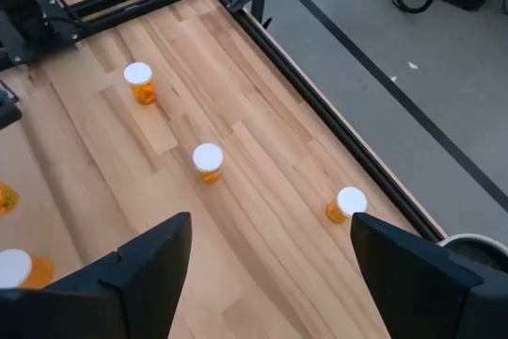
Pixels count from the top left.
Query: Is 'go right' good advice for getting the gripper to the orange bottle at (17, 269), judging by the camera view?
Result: No
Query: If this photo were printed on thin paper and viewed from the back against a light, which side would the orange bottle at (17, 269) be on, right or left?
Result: Right
